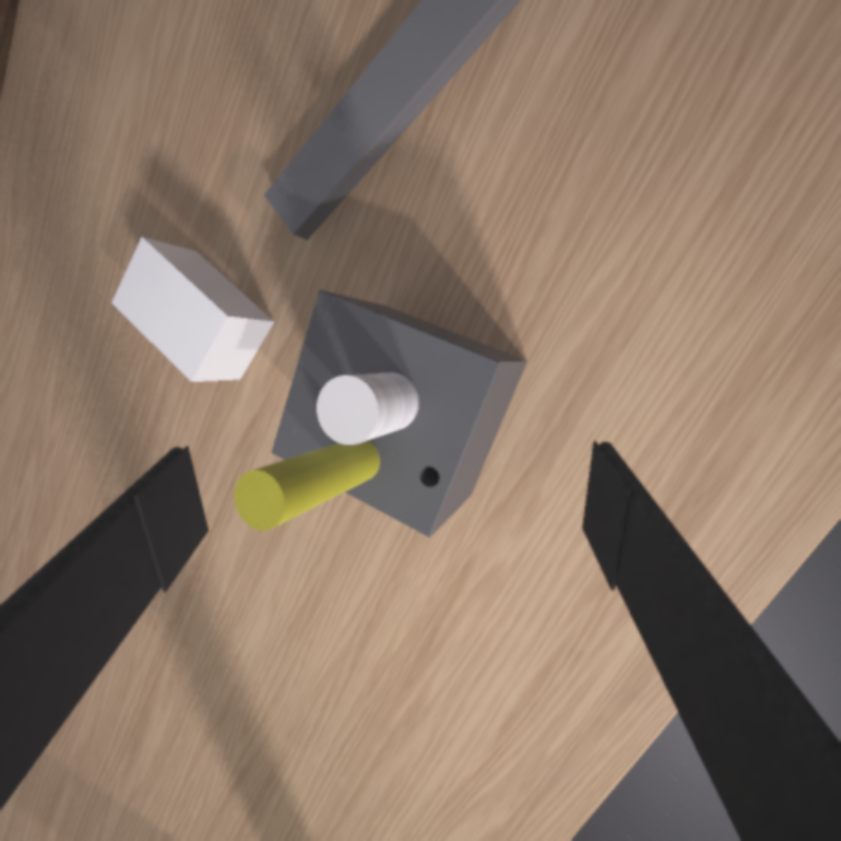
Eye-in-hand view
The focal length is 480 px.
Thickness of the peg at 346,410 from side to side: 2.3 cm
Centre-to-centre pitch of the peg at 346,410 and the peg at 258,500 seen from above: 2.9 cm
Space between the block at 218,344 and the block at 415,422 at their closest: 6.6 cm
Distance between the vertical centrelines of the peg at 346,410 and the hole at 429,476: 3.4 cm
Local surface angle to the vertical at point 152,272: 90 degrees
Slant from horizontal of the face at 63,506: 0 degrees
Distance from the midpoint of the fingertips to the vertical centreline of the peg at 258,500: 5.4 cm
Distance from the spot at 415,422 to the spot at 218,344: 13.6 cm
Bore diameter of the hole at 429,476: 0.9 cm
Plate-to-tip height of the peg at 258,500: 6.4 cm
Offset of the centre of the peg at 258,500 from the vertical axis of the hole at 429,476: 3.2 cm
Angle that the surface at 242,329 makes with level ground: 90 degrees
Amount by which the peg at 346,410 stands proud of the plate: 3.7 cm
